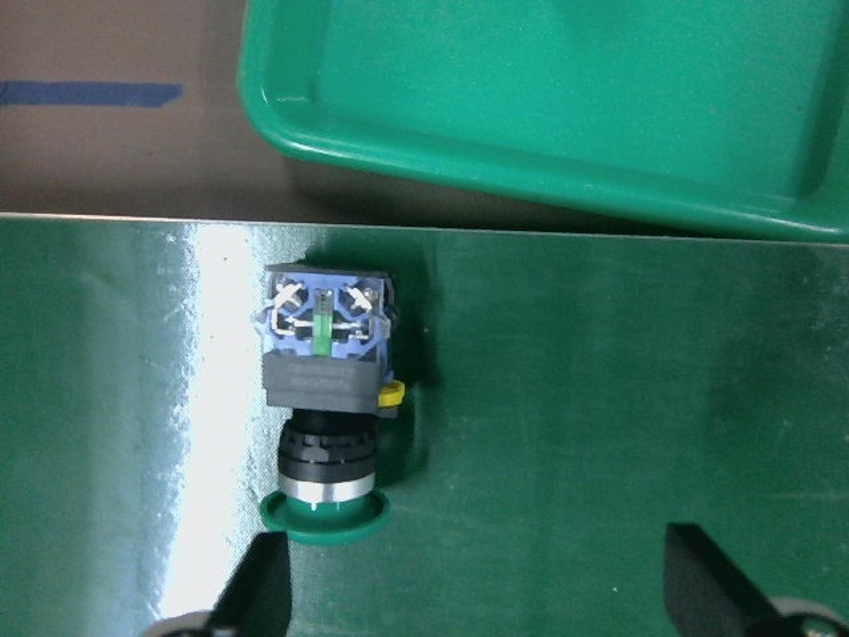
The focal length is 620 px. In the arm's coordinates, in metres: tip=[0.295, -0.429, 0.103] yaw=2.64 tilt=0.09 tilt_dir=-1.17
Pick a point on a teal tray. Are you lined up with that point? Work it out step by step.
Teal tray: at (694, 116)
Spot straight below the gripper: (472, 493)
Error right in the image ≈ 0.090 m
Error up in the image ≈ 0.131 m
Image right, in the arm's axes = (cos(yaw), sin(yaw)) = (cos(2.64), sin(2.64)) = (-0.877, 0.481)
Image up, in the arm's axes = (-sin(yaw), cos(yaw)) = (-0.481, -0.877)
Move = error right × image right + error up × image up = 0.090 × (-0.877, 0.481) + 0.131 × (-0.481, -0.877) = (-0.142, -0.072) m
Target = tip + move = (0.295, -0.429) + (-0.142, -0.072) = (0.153, -0.501) m
Length of the move = √((-0.142)² + (-0.072)²) = 0.159 m
Lined up (within 0.02 m)? 0.159 ≥ 0.02, so no
